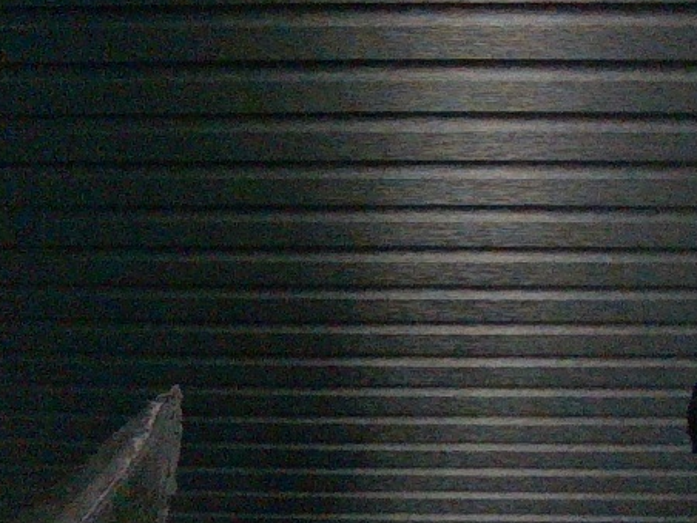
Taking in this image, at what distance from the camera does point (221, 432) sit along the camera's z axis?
0.369 metres

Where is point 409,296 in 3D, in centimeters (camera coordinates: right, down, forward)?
(3.2, 1.8, 31.7)

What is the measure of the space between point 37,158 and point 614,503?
38.0cm

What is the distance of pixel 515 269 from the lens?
30.4 centimetres

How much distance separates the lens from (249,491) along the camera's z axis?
0.394 m

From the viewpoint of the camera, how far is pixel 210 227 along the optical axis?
303 millimetres

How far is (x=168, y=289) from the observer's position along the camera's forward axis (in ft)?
1.057

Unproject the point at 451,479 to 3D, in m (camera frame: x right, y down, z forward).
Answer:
(0.064, 0.135, 0.380)

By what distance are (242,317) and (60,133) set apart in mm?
124

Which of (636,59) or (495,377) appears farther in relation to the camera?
(495,377)

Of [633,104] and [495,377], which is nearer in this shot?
[633,104]

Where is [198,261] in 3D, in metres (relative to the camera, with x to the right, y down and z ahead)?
(-0.074, 0.000, 0.311)

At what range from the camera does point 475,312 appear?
0.323 m

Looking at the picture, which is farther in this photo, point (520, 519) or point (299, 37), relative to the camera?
point (520, 519)

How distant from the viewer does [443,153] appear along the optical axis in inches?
11.07

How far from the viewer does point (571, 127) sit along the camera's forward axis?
273 mm

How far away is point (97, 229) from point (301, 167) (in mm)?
105

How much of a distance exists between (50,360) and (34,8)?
0.185 m

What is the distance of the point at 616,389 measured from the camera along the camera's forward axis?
342 millimetres

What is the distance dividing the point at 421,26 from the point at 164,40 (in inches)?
4.32

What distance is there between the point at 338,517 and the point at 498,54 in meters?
0.300
